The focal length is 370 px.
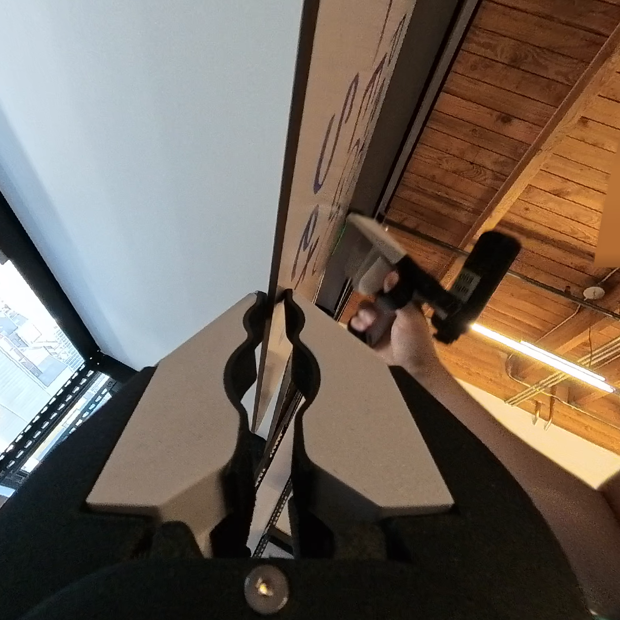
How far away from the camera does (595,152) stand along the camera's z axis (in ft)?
9.065

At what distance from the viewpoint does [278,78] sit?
0.359 feet

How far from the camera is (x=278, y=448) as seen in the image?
10.771ft

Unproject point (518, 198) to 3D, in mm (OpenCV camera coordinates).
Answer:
(1641, -868, 3187)

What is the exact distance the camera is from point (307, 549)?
289 mm

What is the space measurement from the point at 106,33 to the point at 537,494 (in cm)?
50.5

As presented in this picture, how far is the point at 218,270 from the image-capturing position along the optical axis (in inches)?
17.72

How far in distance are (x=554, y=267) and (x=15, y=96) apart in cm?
395.5

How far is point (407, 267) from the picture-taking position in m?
0.369

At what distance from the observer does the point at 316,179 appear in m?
0.135

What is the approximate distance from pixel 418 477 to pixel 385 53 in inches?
7.91

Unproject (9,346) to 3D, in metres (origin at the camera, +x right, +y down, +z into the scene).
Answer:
(-0.813, 0.102, 0.938)

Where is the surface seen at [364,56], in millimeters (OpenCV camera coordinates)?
(19, -91, 143)

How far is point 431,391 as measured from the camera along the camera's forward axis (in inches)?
14.91

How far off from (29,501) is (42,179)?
0.592 m

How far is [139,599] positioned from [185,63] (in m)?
0.163

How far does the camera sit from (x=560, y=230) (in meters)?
3.249

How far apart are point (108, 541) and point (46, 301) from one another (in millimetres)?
967
